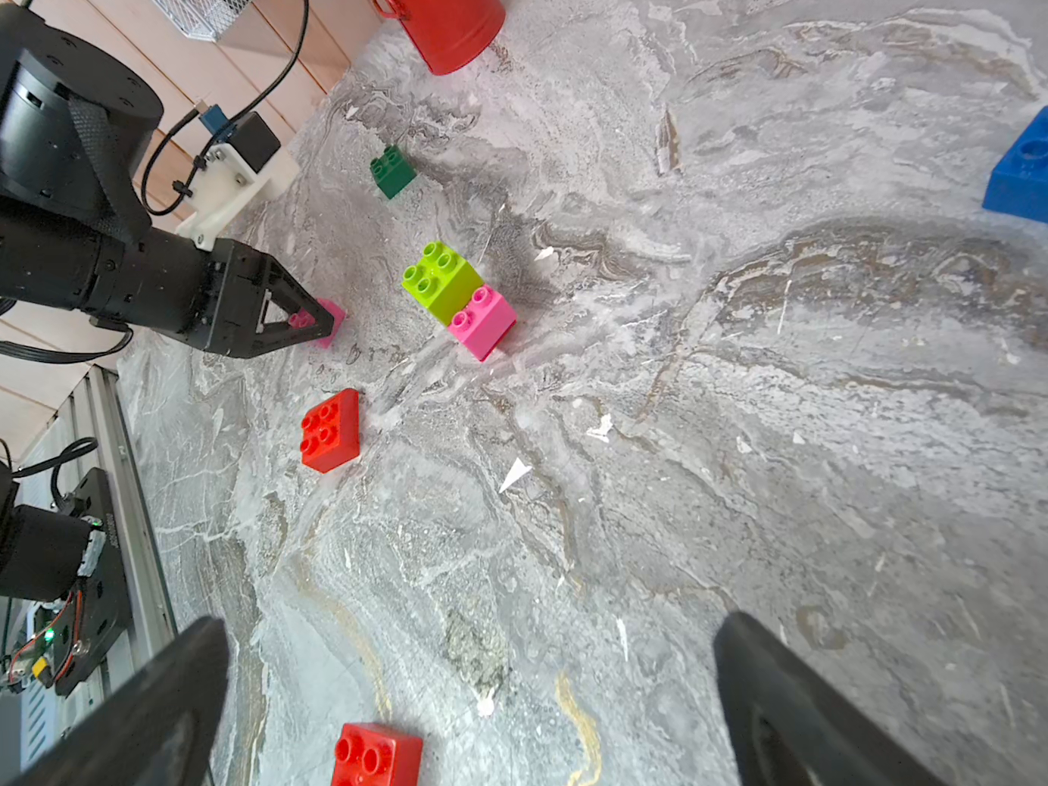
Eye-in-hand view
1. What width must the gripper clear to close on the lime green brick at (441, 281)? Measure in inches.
1.4 inches
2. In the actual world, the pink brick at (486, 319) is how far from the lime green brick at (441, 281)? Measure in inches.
1.2 inches
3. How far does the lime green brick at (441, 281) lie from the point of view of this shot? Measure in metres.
0.274 metres
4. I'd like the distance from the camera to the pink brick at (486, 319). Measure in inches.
10.8 inches
